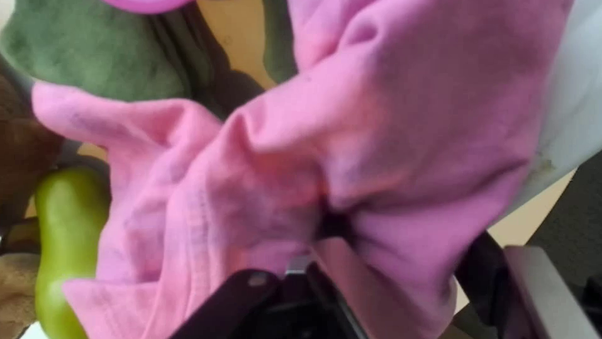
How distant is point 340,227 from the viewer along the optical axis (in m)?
0.143

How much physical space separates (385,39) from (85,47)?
0.385 feet

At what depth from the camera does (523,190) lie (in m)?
0.186

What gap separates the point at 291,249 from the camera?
5.43 inches

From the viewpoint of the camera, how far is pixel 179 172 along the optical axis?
0.147 meters

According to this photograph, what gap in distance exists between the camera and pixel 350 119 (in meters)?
0.116

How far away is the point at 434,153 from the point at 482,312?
58 mm

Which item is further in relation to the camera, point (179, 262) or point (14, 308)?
point (14, 308)

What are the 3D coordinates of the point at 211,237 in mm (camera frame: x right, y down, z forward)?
(-25, 19, 130)

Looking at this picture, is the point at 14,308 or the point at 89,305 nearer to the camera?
the point at 89,305

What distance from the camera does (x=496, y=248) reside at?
0.461ft

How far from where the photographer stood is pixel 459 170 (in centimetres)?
12.8

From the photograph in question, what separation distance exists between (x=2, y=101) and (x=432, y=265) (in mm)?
188

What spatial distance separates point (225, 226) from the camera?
130 millimetres

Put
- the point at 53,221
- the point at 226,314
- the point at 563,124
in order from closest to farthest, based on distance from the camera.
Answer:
the point at 226,314 → the point at 563,124 → the point at 53,221

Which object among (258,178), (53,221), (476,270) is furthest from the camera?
(53,221)

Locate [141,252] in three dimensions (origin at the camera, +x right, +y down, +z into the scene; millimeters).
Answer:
(-53, 28, 156)

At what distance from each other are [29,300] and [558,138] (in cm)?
25.4

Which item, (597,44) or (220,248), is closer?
(220,248)

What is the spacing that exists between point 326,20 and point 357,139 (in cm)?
3.3

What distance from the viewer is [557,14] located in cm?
11.5

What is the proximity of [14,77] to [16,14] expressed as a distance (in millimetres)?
56

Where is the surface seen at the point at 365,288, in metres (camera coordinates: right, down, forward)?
(0.015, 0.027, 0.104)
